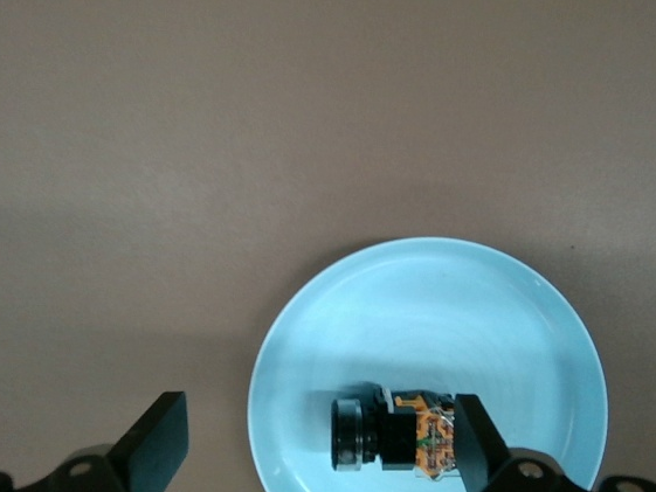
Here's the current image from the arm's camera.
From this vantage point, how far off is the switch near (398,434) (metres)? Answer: 0.222
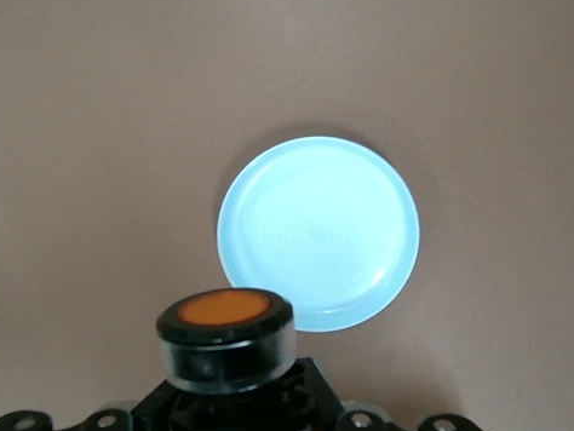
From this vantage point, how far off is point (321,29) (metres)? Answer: 0.416
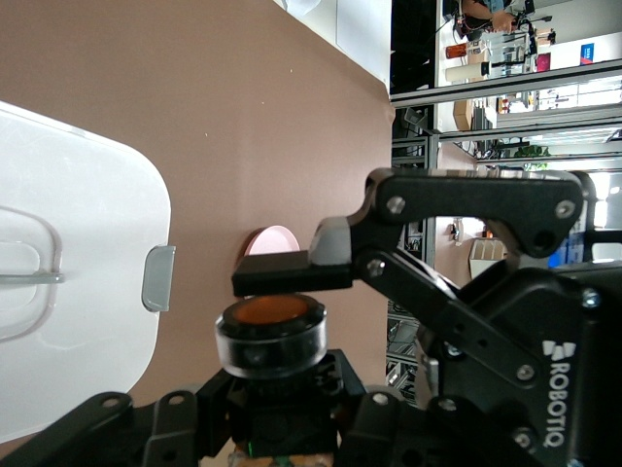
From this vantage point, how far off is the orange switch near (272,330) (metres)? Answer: 0.112
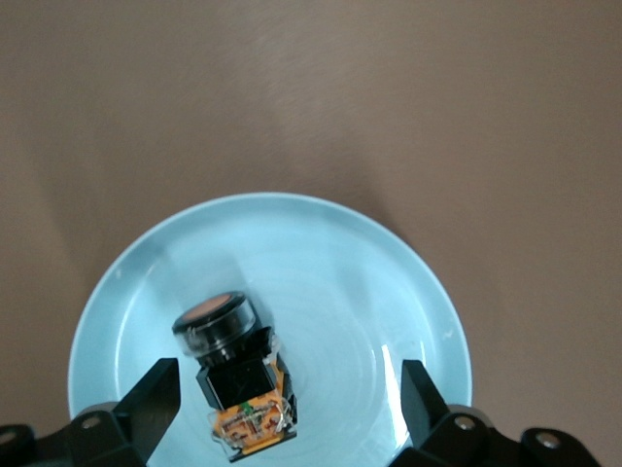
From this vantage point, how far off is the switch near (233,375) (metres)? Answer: 0.162
